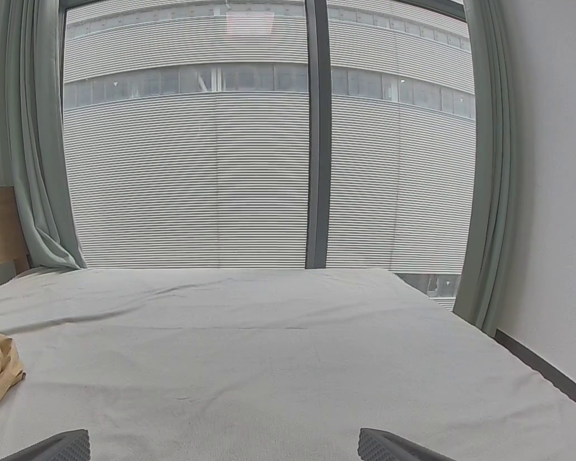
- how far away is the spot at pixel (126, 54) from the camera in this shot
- 1325 millimetres
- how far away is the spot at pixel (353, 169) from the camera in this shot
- 1537 millimetres
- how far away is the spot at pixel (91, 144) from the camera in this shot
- 1311 millimetres
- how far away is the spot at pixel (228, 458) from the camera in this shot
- 326 millimetres
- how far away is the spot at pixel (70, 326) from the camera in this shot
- 656 millimetres
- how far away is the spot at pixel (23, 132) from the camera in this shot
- 1074 millimetres
